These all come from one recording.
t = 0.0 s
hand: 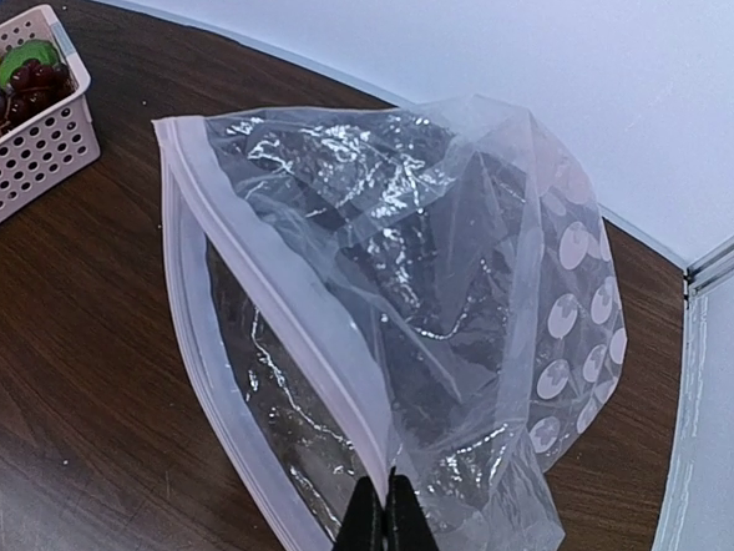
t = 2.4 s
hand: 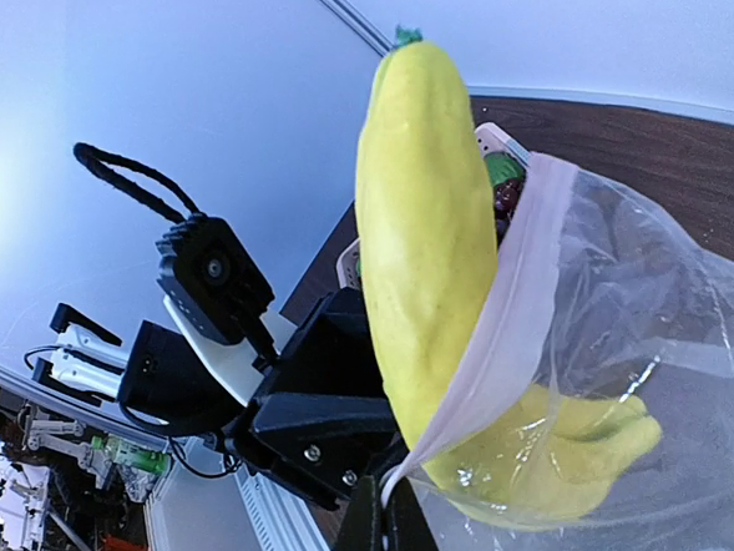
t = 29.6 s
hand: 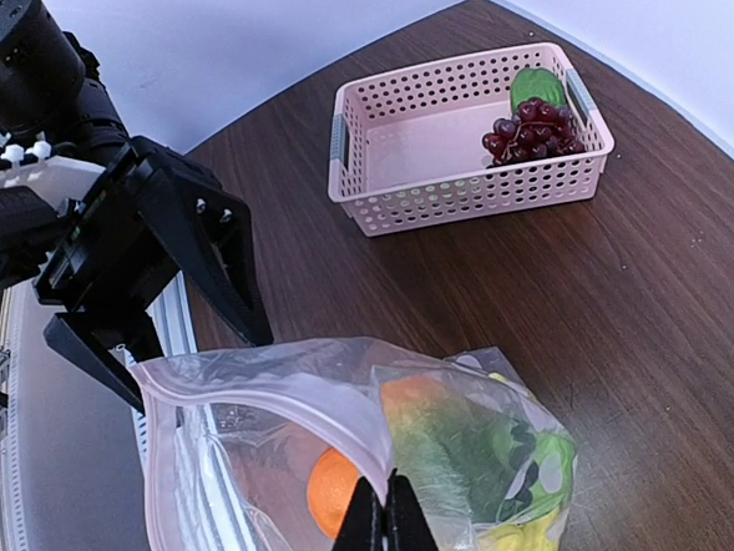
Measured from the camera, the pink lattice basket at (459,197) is 0.42 m away.
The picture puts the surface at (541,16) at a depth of 0.61 m.
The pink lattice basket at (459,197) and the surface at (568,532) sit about 0.34 m from each other.
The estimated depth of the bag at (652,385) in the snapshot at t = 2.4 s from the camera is 0.29 m.
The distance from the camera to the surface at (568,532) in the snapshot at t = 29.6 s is 0.28 m.
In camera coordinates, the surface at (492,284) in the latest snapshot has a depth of 0.41 m.
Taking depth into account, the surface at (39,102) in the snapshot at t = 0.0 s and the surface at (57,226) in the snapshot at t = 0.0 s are 0.11 m apart.
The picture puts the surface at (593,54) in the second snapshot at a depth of 0.44 m.
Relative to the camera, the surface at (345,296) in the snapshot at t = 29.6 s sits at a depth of 0.46 m.
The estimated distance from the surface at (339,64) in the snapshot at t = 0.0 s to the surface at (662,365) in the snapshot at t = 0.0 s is 0.47 m.
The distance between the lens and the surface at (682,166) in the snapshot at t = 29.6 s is 0.40 m.
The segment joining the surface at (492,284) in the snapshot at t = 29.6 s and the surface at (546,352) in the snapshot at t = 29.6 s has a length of 0.09 m.
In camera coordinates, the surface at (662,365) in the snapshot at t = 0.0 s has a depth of 0.34 m.
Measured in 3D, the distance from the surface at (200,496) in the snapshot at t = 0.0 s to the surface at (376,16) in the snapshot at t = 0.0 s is 0.44 m.
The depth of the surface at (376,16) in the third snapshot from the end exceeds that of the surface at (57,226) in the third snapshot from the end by 0.08 m.
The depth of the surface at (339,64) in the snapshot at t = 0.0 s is 0.43 m.
